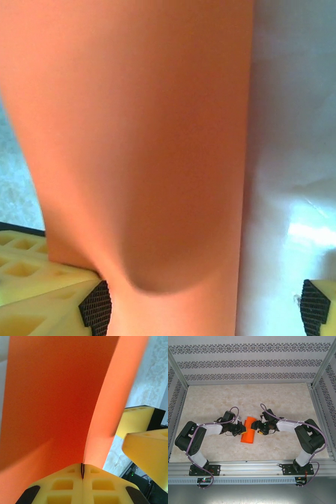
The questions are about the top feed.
Robot, is the curved sheet at 129,135 under 4 in from your finger tips? Return a boolean.
Answer:
true
